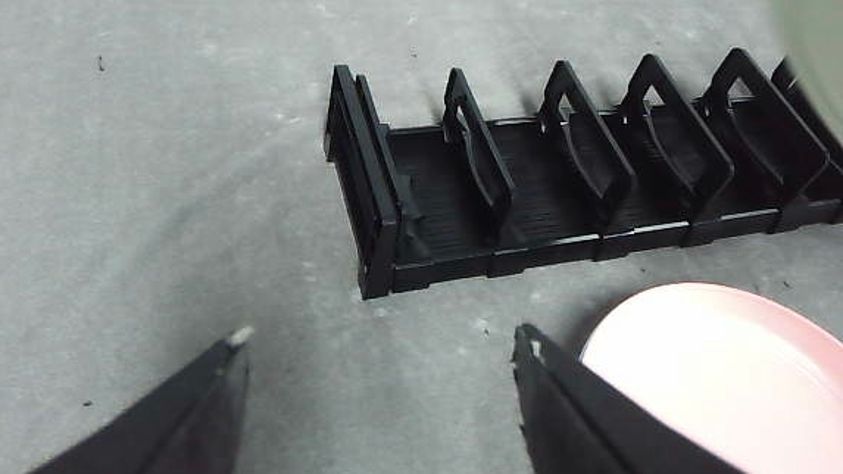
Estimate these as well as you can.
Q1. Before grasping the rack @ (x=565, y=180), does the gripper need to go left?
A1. no

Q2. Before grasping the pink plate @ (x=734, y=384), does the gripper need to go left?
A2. no

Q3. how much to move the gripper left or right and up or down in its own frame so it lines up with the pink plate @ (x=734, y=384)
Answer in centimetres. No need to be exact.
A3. 21 centimetres to the right / 18 centimetres down

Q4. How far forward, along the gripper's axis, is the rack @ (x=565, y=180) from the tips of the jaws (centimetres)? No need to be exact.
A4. 32 centimetres

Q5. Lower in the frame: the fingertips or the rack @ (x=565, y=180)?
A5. the fingertips

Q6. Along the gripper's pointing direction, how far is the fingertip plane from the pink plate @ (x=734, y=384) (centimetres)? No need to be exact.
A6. 23 centimetres

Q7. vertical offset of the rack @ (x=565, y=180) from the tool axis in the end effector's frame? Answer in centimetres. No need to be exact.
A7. 8 centimetres down

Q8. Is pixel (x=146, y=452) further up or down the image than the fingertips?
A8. down

